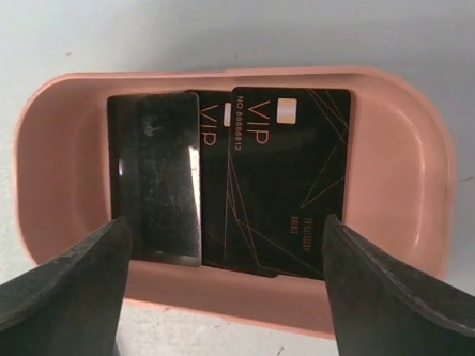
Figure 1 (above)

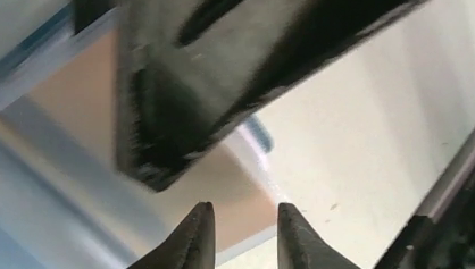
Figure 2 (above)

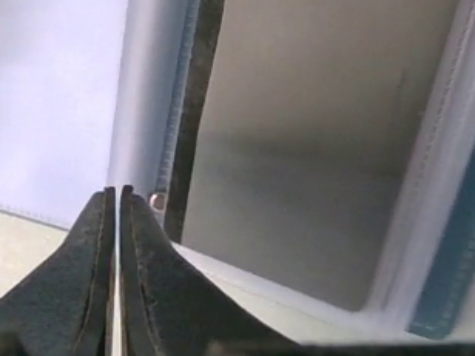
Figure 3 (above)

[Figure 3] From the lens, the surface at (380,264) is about 0.17 metres away.
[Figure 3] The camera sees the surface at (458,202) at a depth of 0.17 metres.
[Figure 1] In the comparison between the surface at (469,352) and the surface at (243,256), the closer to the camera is the surface at (469,352).
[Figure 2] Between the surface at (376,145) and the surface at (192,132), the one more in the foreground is the surface at (192,132).
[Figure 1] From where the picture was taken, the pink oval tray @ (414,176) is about 0.20 metres away.
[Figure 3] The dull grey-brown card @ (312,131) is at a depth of 0.16 metres.
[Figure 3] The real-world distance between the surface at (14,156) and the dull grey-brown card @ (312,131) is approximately 0.08 metres.
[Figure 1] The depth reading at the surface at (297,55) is 0.21 metres.
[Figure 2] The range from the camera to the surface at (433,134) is 0.34 metres.
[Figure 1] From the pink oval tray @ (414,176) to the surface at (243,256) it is 0.09 metres.
